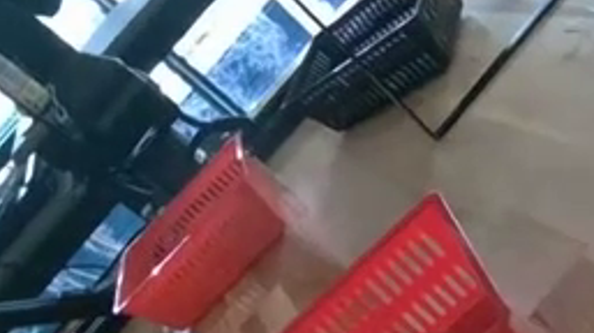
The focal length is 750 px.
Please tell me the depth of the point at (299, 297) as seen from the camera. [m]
Around 0.525 m.
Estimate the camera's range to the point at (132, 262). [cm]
68.3 cm from the camera.
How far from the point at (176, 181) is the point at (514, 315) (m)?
About 0.479 m apart.
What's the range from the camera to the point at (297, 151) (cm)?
Its depth is about 73.9 cm.
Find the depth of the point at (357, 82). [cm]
The camera is 64.2 cm from the point at (357, 82).
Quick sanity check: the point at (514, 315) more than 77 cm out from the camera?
no
